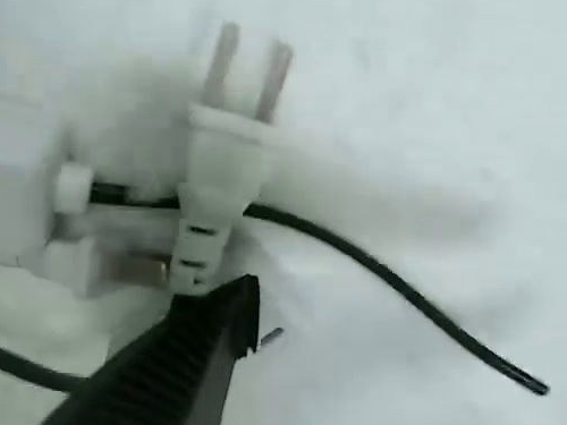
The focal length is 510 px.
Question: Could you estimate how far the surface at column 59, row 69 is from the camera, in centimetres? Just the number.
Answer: 8.6

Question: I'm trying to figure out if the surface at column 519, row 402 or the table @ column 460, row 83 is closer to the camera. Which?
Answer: table @ column 460, row 83

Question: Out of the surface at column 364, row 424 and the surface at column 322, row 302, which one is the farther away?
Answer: surface at column 364, row 424

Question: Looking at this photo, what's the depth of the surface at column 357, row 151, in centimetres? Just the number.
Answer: 10.0

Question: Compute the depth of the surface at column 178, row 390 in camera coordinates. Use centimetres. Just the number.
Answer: 8.8

